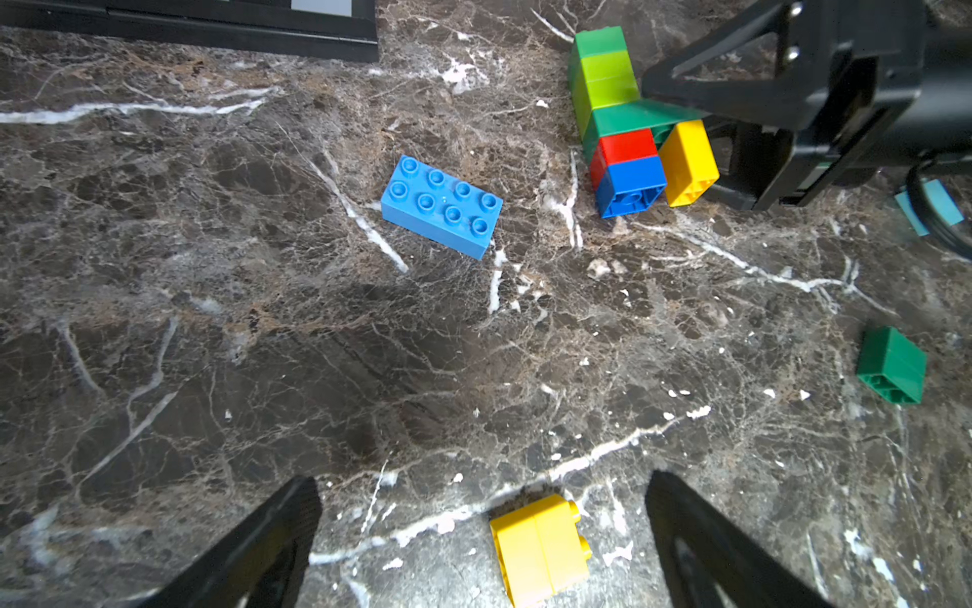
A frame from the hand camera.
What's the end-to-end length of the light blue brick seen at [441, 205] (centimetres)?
6.2 centimetres

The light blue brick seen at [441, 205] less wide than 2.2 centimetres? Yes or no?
No

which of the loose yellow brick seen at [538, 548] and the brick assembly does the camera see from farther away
The brick assembly

